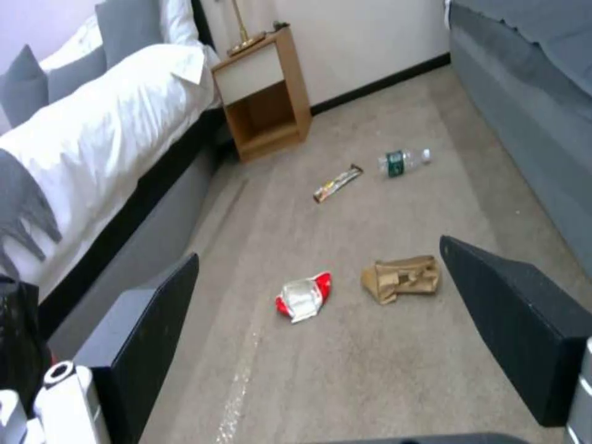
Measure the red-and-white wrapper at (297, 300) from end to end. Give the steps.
Real size ≈ 14.8 cm
Edge pixels: (276, 307), (330, 291)
Size in pixels = √((330 - 276)² + (307 - 291)²) = 56 px
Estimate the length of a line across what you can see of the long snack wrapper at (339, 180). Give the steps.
Real size ≈ 21.2 cm
Edge pixels: (314, 199), (359, 167)
Size in pixels = √((359 - 314)² + (199 - 167)²) = 55 px
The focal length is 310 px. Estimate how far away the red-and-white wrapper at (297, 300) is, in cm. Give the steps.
Depth = focal length · real size / size in pixels = 310 · 14.8 / 56 = 81.9 cm
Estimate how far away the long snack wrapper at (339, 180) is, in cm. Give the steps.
Depth = focal length · real size / size in pixels = 310 · 21.2 / 55 = 119.5 cm
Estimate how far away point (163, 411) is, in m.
0.74
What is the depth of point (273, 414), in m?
0.62
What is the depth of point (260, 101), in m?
1.91
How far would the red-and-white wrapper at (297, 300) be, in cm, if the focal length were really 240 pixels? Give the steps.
Depth = focal length · real size / size in pixels = 240 · 14.8 / 56 = 63.4 cm
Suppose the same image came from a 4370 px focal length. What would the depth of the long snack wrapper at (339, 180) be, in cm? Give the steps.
Depth = focal length · real size / size in pixels = 4370 · 21.2 / 55 = 1684.4 cm
